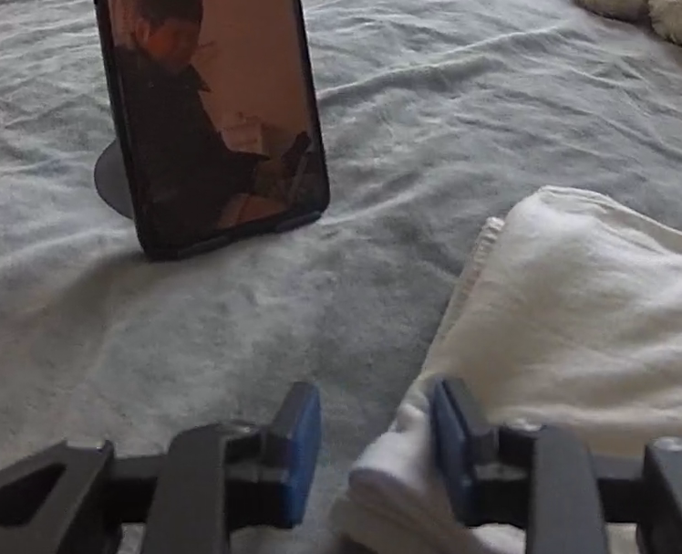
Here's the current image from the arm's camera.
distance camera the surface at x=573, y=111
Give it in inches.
approximately 13.6 inches
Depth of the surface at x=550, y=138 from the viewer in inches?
approximately 12.6 inches
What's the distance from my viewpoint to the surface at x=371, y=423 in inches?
approximately 7.1 inches
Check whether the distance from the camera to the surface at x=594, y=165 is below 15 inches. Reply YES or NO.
YES
